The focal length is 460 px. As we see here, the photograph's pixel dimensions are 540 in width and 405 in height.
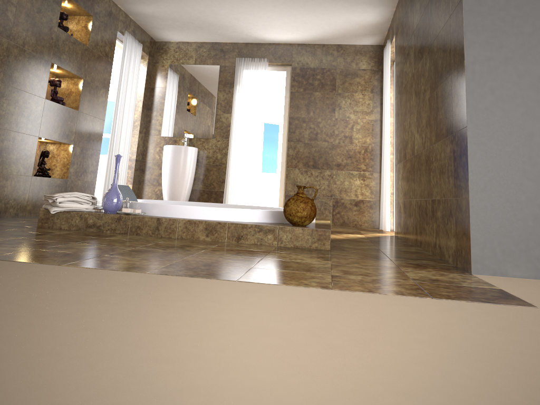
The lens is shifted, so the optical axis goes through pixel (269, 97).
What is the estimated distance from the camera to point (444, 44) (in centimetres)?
286

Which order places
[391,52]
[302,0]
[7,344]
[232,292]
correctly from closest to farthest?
[7,344] < [232,292] < [302,0] < [391,52]

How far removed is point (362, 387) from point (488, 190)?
1.76m

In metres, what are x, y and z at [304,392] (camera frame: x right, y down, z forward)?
(0.05, 0.46, 0.71)

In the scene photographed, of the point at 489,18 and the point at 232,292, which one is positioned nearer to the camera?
the point at 232,292

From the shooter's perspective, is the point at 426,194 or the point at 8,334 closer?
the point at 8,334

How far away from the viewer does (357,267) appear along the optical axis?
215 cm

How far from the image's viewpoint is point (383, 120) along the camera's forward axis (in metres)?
5.68

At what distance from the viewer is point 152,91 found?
669cm

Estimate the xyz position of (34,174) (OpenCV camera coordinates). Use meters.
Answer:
(-2.37, 0.77, 4.58)

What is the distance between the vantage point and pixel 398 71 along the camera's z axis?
4.82 meters

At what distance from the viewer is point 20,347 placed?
0.83 m

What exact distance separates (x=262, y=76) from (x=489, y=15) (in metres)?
4.28

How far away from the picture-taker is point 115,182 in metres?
3.20

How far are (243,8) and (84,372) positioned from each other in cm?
498

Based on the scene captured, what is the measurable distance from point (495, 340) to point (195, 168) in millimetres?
5329

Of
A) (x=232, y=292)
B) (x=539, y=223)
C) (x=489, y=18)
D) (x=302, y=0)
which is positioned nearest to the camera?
(x=232, y=292)

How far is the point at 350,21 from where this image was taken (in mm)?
5655

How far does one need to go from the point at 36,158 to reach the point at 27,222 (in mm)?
1257

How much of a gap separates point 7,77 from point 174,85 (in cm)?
301

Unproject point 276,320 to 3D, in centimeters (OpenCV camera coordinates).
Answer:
(1, 55, 112)

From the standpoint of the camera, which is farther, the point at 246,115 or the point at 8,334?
the point at 246,115

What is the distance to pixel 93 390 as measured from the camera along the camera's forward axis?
0.67 m
